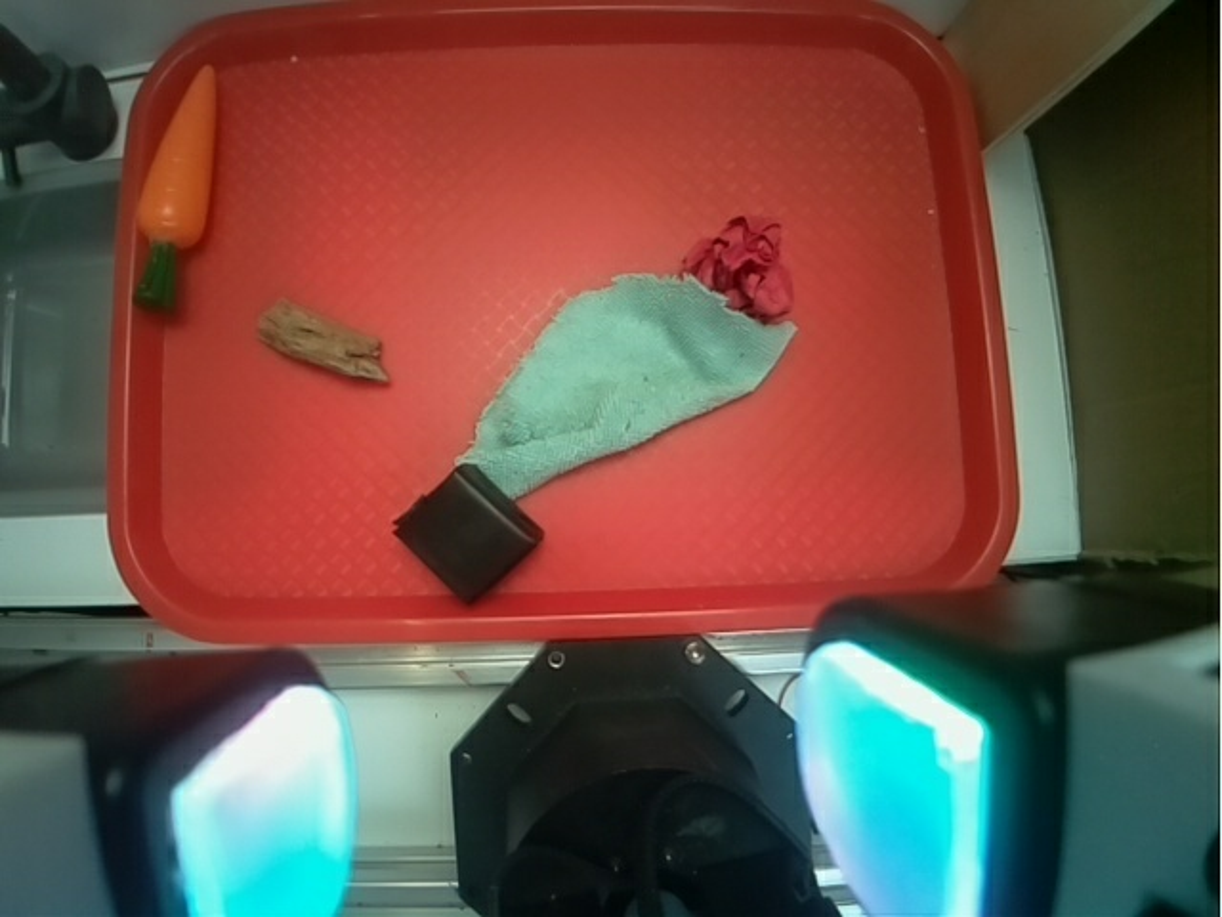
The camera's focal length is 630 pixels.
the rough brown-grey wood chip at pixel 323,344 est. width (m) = 0.022
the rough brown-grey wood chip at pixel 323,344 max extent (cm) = 5.8
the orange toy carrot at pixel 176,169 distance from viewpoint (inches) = 10.8
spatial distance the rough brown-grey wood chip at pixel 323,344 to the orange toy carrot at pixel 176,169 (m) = 0.111
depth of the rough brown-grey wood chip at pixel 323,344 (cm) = 27.1
